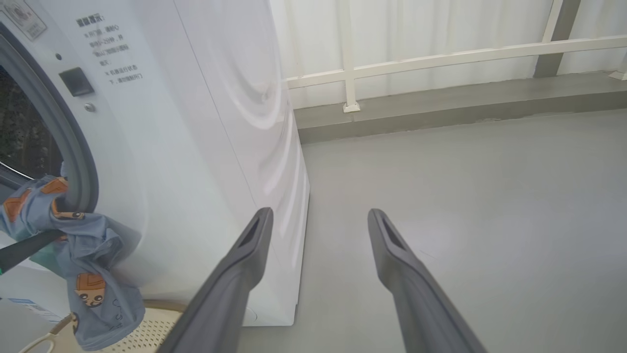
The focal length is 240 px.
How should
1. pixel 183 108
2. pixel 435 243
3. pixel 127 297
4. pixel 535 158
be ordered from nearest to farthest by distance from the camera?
pixel 183 108 < pixel 127 297 < pixel 435 243 < pixel 535 158

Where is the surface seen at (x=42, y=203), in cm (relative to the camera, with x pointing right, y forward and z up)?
(-35.1, 29.8, -0.8)

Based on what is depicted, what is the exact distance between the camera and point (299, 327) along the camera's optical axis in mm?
468

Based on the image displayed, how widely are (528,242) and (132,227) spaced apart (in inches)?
29.44

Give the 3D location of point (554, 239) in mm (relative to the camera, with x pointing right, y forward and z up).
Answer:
(537, 507, -94)

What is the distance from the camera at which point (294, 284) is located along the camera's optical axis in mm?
485

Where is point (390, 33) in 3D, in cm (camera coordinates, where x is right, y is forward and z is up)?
(31.9, 95.7, 66.5)

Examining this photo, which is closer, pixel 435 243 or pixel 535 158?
pixel 435 243

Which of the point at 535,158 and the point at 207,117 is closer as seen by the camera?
the point at 207,117

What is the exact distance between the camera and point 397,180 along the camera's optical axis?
782 mm

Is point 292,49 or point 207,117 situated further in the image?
point 292,49

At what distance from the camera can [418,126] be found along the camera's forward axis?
0.999 metres

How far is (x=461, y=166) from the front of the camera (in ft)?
2.541

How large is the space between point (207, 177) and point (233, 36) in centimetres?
20.4

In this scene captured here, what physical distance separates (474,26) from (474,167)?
618 mm

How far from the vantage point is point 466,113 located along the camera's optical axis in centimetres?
95.0

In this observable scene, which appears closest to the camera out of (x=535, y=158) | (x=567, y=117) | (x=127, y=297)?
(x=127, y=297)

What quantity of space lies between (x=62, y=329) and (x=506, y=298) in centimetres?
79.9

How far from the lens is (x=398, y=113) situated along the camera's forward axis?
100.1 cm

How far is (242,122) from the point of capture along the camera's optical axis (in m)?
0.311

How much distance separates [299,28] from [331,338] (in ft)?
3.565

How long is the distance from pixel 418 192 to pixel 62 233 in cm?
76.8

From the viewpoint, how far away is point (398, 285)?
0.254 ft
